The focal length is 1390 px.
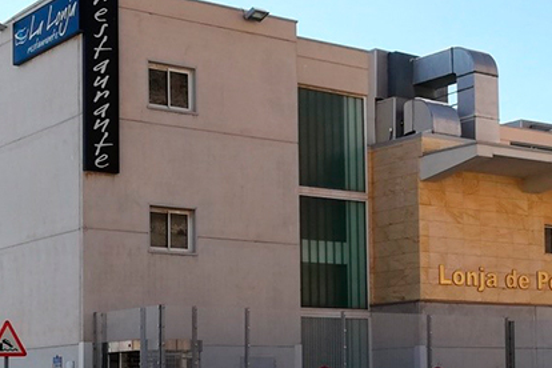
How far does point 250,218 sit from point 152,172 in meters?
2.79

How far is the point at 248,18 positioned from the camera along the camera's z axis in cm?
3427

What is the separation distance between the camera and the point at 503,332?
35.8 m

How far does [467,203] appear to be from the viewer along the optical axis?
36.4 m

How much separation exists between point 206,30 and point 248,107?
215 cm

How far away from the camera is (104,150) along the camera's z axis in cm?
3163

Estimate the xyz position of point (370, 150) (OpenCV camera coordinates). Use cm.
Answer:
(253, -92, 3730)

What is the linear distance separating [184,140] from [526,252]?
10.4 m

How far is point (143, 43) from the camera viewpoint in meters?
32.6

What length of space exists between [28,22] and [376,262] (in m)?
10.8

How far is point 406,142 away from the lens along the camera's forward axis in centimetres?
3614

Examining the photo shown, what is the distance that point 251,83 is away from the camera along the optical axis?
113 ft

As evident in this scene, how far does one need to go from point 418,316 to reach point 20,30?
12.1 metres

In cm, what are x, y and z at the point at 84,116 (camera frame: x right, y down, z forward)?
(-434, -153, 3169)

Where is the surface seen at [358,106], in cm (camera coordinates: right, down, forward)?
(222, -211, 3748)

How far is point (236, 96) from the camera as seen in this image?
3397 centimetres

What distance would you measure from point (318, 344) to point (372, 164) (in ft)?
18.3

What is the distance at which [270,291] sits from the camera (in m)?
33.7
